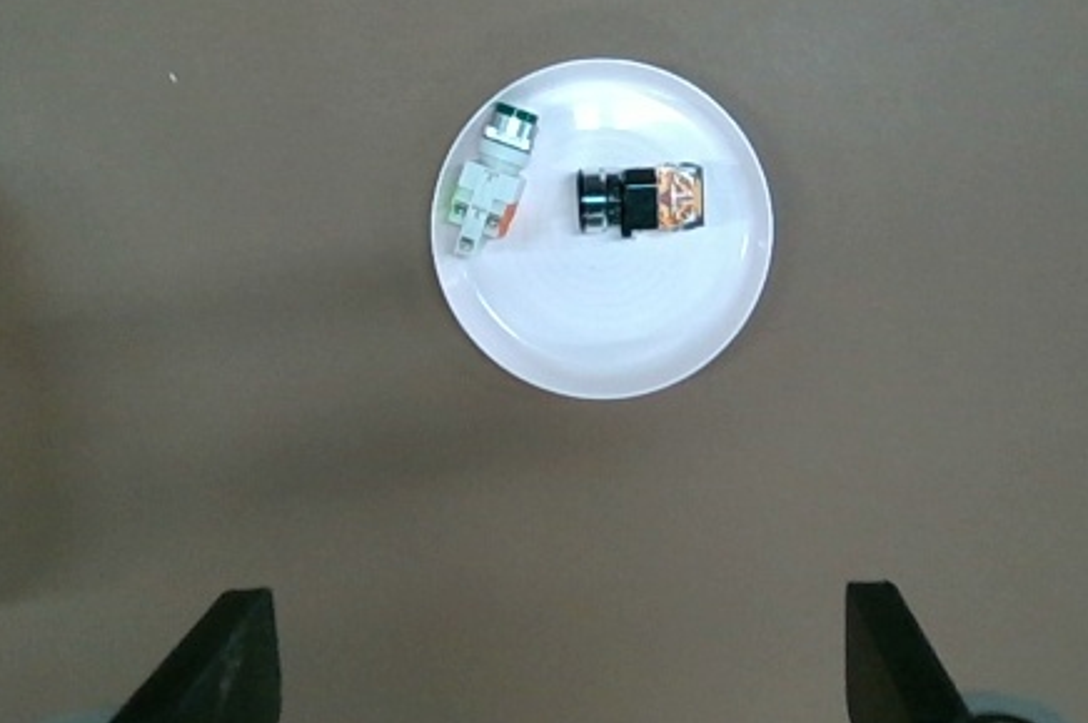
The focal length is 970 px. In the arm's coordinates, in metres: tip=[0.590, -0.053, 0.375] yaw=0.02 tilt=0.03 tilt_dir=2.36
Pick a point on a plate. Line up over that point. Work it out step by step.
Plate: pixel (582, 312)
Spot straight below the gripper: (613, 295)
Error right in the picture ≈ -0.016 m
Error up in the picture ≈ -0.009 m
Picture right, in the arm's axes = (cos(yaw), sin(yaw)) = (cos(0.02), sin(0.02)) = (1.000, 0.020)
Picture up, in the arm's axes = (-sin(yaw), cos(yaw)) = (-0.020, 1.000)
Move = error right · picture right + error up · picture up = -0.016 · (1.000, 0.020) + (-0.009) · (-0.020, 1.000) = (-0.016, -0.009) m
Goal = tip + move = (0.590, -0.053) + (-0.016, -0.009) = (0.574, -0.062) m
Length of the move = √((-0.016)² + (-0.009)²) = 0.018 m
Lined up before moving (within 0.02 m)? 0.018 < 0.02, so yes
